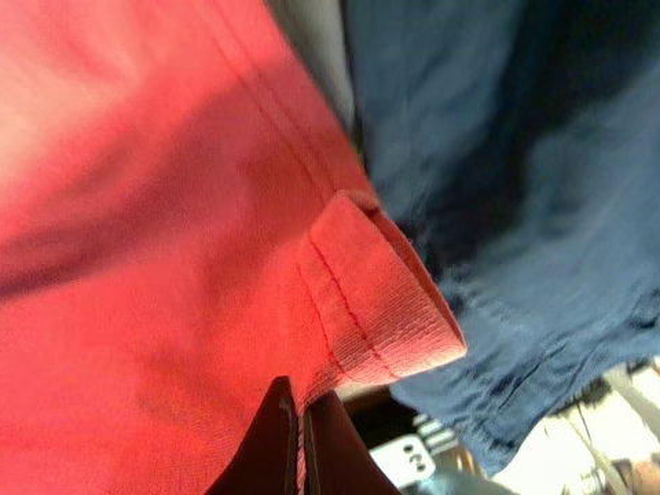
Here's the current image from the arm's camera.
**Question:** Give me the range from the camera to the navy-blue garment at pixel (549, 165).
**Answer:** 142 millimeters.

**Question:** What is the direct line distance between the navy-blue garment at pixel (549, 165) and the spot at pixel (510, 418)?
**Answer:** 170 millimeters.

**Question:** If I'm looking through this camera, how far away is the red fabric at pixel (69, 248)?
**Answer:** 142 millimeters.

**Question:** Q: distance between the red fabric at pixel (69, 248) and the spot at pixel (520, 153)?
**Answer:** 152 millimeters.

**Question:** If I'm looking through this camera, how far away is the spot at pixel (510, 418)?
**Answer:** 257 millimeters.

